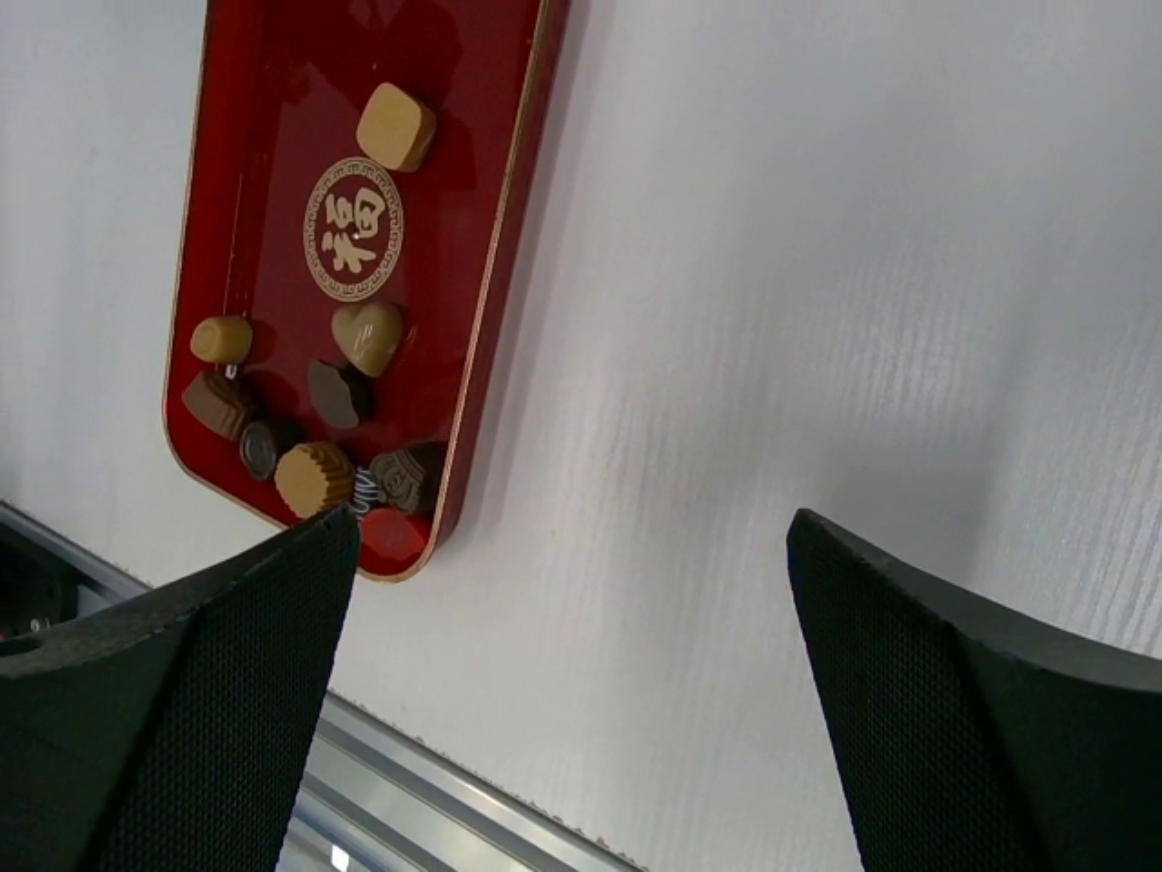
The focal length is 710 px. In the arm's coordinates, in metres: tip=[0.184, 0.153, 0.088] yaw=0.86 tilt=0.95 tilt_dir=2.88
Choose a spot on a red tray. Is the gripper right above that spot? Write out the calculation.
Red tray: pixel (293, 68)
Spot straight below the gripper: (704, 485)
Gap right in the picture ~ -0.175 m
Gap up in the picture ~ 0.161 m
Picture right, in the arm's axes = (cos(yaw), sin(yaw)) = (cos(0.86), sin(0.86)) = (0.652, 0.758)
Picture up, in the arm's axes = (-sin(yaw), cos(yaw)) = (-0.758, 0.652)
Move = gap right * picture right + gap up * picture up = -0.175 * (0.652, 0.758) + 0.161 * (-0.758, 0.652) = (-0.236, -0.028) m
New position = tip + move = (0.184, 0.153) + (-0.236, -0.028) = (-0.052, 0.125) m
Length of the move = sqrt((-0.236)**2 + (-0.028)**2) = 0.238 m
Lined up (within 0.02 m)? 0.238 >= 0.02, so no
